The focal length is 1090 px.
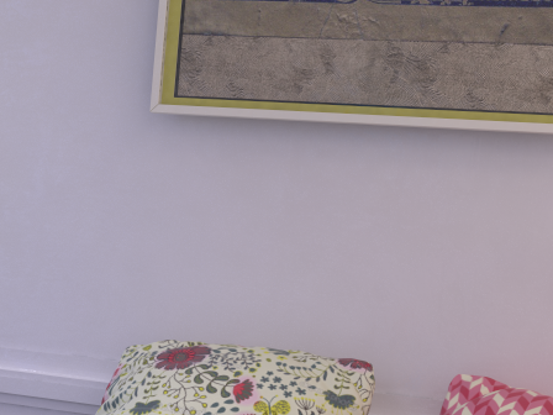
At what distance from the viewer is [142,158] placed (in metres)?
2.52

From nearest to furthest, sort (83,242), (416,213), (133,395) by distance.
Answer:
(133,395)
(416,213)
(83,242)

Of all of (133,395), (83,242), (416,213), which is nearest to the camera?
(133,395)

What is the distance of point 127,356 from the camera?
2.35 metres

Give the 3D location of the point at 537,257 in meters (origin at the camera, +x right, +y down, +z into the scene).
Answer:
(0.54, 0.11, 2.29)

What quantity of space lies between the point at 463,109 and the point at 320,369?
24.1 inches

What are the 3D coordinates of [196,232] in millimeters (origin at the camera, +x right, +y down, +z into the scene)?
(-181, 58, 2479)

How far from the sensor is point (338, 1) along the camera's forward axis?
7.75ft

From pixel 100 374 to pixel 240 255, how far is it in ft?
1.43

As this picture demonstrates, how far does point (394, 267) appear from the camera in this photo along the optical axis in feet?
7.76

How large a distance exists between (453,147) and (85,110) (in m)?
0.85

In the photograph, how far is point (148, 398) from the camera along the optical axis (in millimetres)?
2134

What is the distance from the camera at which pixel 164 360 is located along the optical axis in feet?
7.36

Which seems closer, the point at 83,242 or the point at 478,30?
the point at 478,30

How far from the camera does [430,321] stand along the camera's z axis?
7.68 ft

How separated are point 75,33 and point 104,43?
0.08m

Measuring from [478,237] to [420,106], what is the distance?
11.8 inches

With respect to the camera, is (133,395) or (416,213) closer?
(133,395)

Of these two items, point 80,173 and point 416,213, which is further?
point 80,173

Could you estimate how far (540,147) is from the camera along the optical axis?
7.57 ft

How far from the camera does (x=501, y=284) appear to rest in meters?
2.31

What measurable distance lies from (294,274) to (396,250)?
0.23 meters

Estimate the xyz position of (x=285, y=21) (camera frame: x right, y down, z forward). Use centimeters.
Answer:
(2, -40, 239)
